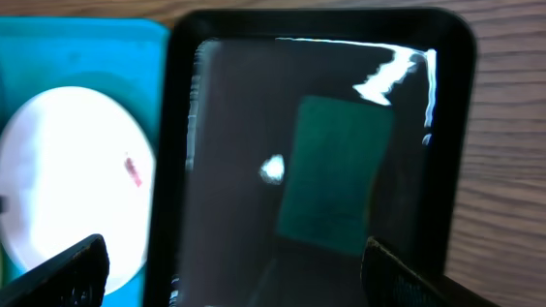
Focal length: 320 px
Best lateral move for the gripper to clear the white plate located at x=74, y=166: right.
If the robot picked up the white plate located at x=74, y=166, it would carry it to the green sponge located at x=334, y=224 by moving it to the right in the frame.
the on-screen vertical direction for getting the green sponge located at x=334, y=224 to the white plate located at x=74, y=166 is up
